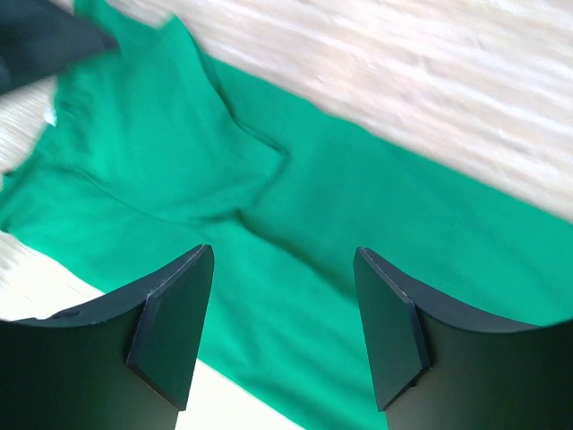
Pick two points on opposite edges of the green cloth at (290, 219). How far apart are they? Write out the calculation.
Real size ~ 21.2 cm
Edge pixels: (214, 367), (343, 120)
Apparent size = sqrt((343 - 214)**2 + (367 - 120)**2) = 279 px
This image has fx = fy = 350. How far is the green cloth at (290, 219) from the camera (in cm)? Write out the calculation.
Distance from the camera = focal length * real size / apparent size = 350 * 21.2 / 279 = 26.6 cm
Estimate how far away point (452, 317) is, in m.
0.076
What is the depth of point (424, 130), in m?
0.243
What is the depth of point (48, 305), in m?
0.321
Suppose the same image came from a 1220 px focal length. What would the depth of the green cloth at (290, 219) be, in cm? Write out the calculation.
Distance from the camera = focal length * real size / apparent size = 1220 * 21.2 / 279 = 92.7 cm
